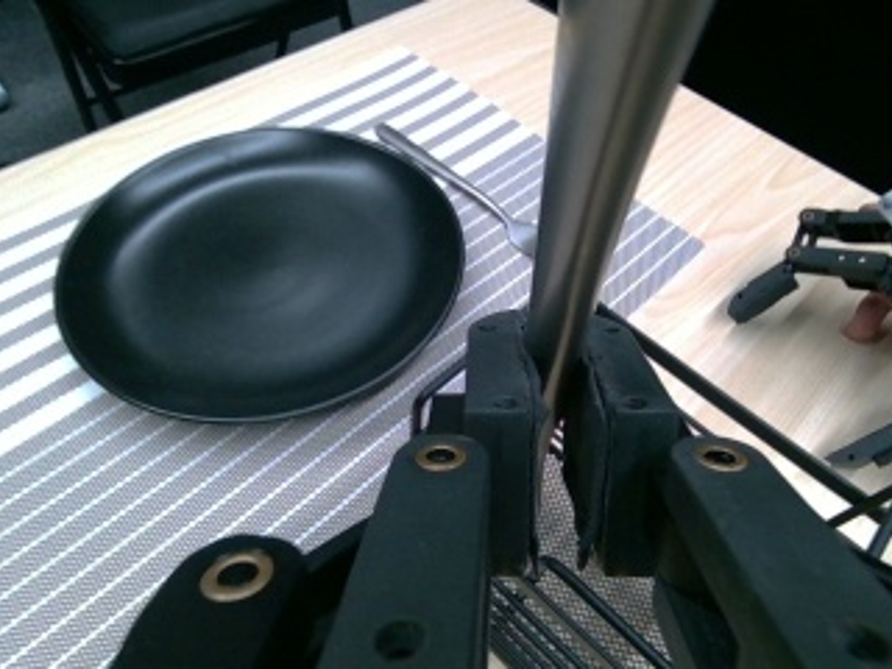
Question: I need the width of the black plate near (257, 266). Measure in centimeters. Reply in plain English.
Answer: The estimated width of the black plate near (257, 266) is 20.6 centimeters.

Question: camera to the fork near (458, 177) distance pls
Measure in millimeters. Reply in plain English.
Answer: Seen from the camera, the fork near (458, 177) lies at a depth of 401 millimeters.

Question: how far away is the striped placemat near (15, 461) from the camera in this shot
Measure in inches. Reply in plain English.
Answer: Measured from the camera, the striped placemat near (15, 461) is 10.8 inches away.

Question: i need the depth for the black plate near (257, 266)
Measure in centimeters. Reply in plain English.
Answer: Measured from the camera, the black plate near (257, 266) is 34.2 centimeters away.

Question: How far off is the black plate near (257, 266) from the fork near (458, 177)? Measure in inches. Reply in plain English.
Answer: The distance separating the fork near (458, 177) and the black plate near (257, 266) is roughly 5.6 inches.

